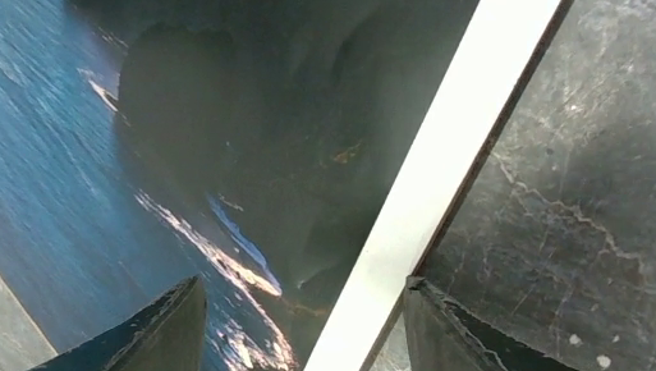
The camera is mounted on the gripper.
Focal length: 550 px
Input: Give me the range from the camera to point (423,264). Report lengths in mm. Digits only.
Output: 149
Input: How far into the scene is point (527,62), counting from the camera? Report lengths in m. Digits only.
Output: 0.12
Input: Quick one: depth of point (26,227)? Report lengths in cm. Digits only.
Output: 31
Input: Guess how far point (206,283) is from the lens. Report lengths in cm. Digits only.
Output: 21
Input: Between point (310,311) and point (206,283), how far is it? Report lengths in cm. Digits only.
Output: 5
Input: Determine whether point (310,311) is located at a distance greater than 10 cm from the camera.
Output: yes
